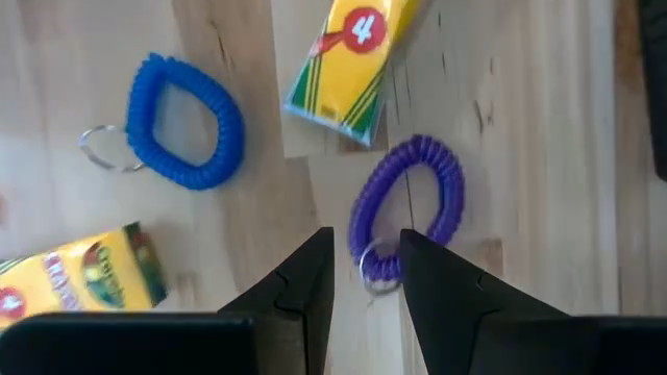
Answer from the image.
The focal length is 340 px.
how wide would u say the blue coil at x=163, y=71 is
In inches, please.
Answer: Roughly 2.1 in.
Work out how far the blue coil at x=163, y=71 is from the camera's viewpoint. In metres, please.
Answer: Roughly 0.139 m.
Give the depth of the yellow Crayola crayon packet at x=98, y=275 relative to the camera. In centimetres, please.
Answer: Roughly 14.1 cm.
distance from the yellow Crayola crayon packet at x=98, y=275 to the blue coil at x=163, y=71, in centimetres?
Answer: Roughly 9.0 cm.
